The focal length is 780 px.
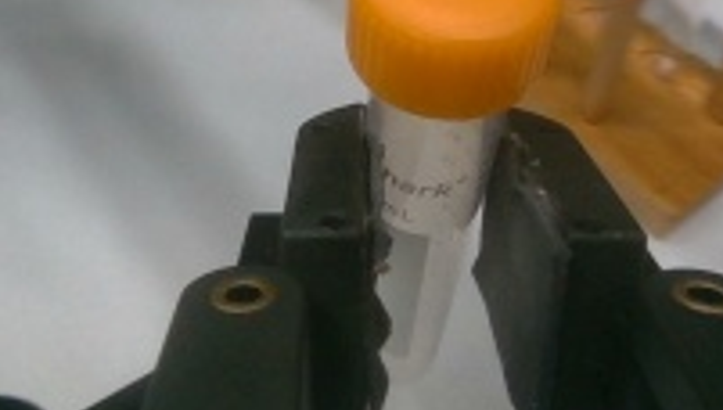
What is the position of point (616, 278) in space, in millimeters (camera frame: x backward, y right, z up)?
(-78, 25, -7)

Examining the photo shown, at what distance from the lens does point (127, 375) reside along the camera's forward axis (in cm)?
23.0

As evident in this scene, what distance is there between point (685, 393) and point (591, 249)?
1.7 centimetres

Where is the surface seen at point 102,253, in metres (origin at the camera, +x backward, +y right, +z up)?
(-0.253, -0.083, -0.015)

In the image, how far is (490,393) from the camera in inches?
9.00

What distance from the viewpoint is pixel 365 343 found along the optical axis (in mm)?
80

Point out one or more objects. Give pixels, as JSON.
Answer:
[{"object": "orange screw cap", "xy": [447, 44]}]

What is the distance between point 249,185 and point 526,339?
0.192 metres

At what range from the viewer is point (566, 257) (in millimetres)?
77

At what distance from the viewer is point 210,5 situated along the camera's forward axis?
324mm

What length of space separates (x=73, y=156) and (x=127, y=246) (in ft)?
0.150

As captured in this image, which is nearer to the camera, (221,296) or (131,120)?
(221,296)

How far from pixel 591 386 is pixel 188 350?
1.68 inches

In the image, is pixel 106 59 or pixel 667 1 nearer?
pixel 667 1

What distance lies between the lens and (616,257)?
77mm

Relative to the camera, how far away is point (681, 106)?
0.274m

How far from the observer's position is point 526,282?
3.42 inches

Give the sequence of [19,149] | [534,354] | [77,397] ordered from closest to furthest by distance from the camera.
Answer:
[534,354], [77,397], [19,149]
